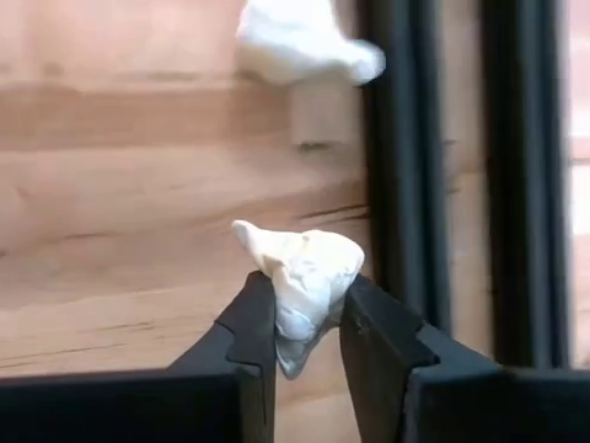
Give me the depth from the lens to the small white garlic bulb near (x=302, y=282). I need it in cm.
~10.0 cm
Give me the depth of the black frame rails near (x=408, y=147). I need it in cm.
~13.5 cm
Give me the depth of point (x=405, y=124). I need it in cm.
~13.4 cm
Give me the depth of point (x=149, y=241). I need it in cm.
~12.2 cm
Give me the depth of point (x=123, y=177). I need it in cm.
~11.9 cm
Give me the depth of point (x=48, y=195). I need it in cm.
~11.2 cm
